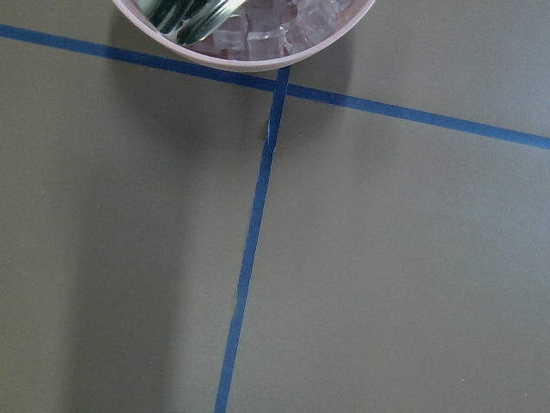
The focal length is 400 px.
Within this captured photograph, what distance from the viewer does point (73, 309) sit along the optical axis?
0.339 m

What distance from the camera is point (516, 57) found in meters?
0.359

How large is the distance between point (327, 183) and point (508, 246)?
0.588 ft

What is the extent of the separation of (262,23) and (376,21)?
11.6 centimetres

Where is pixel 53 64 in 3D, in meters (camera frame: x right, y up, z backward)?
(-0.184, 0.117, -0.328)

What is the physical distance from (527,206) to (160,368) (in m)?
0.363

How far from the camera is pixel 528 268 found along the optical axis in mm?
370

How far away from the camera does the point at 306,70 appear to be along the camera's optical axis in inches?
13.58

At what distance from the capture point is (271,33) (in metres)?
0.294

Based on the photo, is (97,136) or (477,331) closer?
(97,136)

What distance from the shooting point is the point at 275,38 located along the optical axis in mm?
295

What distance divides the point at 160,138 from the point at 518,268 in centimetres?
34.6

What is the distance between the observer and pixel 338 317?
0.358 meters

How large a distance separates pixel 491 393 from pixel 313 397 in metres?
0.170

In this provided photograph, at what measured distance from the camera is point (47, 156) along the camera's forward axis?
0.331m

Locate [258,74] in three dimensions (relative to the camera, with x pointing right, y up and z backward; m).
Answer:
(-0.015, 0.112, -0.342)

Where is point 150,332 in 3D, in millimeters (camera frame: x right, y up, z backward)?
(-109, -111, -345)

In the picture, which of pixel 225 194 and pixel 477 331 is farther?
pixel 477 331

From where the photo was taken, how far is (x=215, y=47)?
11.52 inches

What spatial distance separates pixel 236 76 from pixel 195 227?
0.135 metres
